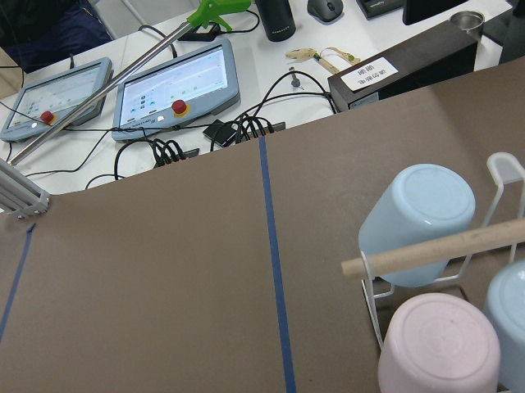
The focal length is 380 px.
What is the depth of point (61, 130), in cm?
95.5
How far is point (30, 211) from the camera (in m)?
0.617
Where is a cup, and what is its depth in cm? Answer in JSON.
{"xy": [427, 204], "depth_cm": 26.1}
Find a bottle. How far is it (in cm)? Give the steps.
Position in the image: (274, 11)
Endpoints: (262, 22), (291, 13)
Apparent size = sqrt((291 - 262)**2 + (22 - 13)**2) = 30 px
Physical size ~ 6.9 cm
Depth = focal length * physical size / apparent size = 380 * 6.9 / 30 = 87.4 cm
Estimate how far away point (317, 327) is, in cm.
39.3
